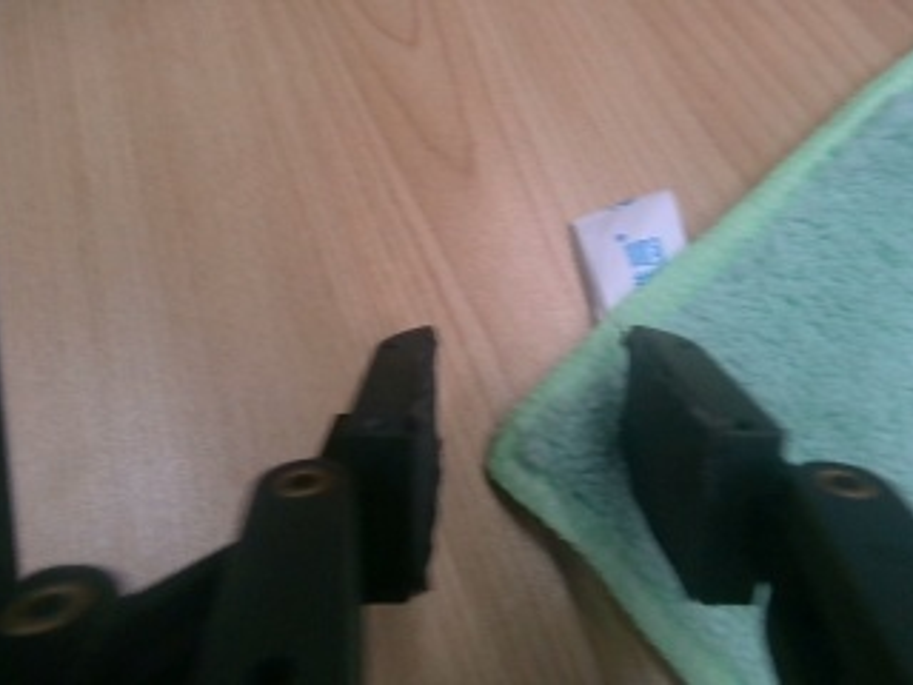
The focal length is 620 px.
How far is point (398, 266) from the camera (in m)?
0.126
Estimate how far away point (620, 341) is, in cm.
11.8
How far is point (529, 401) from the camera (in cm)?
11.5
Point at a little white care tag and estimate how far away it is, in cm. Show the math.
Location: (631, 235)
Edge pixels: (582, 266), (687, 240)
Span in pixels = sqrt((687 - 582)^2 + (266 - 240)^2) = 108 px
True span ≈ 2.3 cm
Distance from the camera = focal length * true span / span in pixels = 620 * 2.3 / 108 = 13.2 cm
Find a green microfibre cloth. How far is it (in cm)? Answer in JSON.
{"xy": [877, 292], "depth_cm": 12.3}
